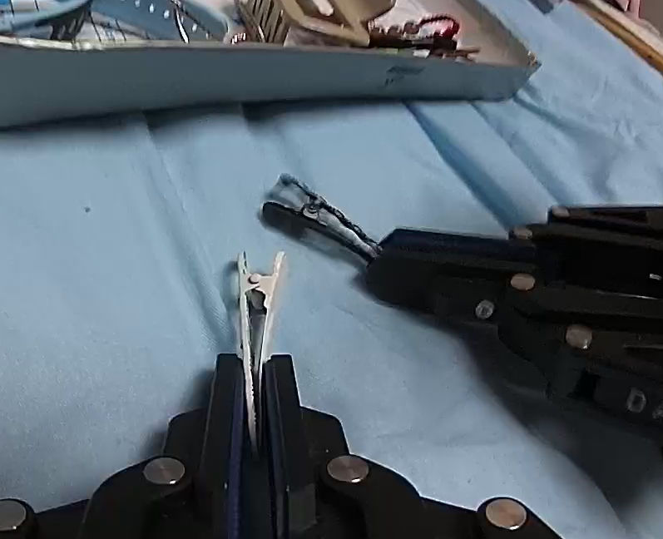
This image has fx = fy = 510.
<question>What's the distance to point x=535, y=242 from the camera position in cm? Just the number.</question>
<answer>15</answer>
<question>What's the distance to point x=263, y=172 from the camera position in cm? Just the number.</question>
<answer>16</answer>
<question>What's the distance to point x=172, y=178 from the camera position in cm? Just the number.</question>
<answer>14</answer>
